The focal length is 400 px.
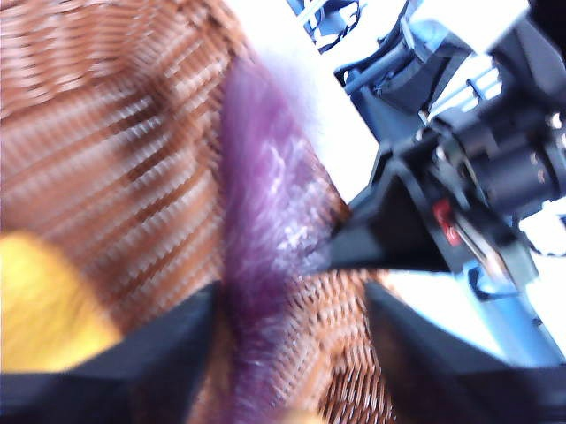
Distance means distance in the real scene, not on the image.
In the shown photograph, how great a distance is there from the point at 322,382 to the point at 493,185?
0.156 m

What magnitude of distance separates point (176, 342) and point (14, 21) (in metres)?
0.197

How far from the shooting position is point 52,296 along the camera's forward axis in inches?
7.45

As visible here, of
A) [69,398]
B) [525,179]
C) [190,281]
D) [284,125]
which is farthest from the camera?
[190,281]

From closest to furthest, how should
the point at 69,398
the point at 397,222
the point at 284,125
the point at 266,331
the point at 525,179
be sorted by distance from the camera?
the point at 69,398
the point at 266,331
the point at 284,125
the point at 525,179
the point at 397,222

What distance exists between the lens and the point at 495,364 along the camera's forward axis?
0.062 meters

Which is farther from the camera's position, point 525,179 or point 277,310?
point 525,179

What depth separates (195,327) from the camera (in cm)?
8.7

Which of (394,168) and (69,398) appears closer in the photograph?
(69,398)

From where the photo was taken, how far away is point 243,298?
114 mm

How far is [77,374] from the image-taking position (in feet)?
0.193

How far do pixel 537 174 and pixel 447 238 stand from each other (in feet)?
0.163

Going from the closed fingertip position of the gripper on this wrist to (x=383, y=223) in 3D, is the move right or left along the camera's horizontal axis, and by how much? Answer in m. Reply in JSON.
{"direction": "right", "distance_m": 0.051}

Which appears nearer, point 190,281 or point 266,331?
point 266,331

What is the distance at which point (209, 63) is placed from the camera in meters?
0.259

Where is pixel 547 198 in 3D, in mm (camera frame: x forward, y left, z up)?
(189, -121, 7)

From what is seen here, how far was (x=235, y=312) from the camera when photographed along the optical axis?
0.354 feet

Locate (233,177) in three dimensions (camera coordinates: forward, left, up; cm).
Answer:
(13.3, 1.8, 1.2)

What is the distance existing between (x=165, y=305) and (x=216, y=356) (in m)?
0.154

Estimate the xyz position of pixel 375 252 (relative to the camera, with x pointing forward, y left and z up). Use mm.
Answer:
(217, -46, -21)

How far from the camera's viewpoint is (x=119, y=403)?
0.178ft

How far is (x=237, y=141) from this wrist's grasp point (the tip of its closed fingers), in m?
0.053

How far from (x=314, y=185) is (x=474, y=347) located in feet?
0.487

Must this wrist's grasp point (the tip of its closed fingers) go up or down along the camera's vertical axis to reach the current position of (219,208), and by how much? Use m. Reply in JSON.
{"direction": "up", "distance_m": 0.028}

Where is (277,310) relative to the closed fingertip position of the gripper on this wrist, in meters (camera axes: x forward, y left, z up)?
(-0.012, 0.004, -0.003)

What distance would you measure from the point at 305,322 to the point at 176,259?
0.093 meters

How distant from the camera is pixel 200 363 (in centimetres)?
8.2
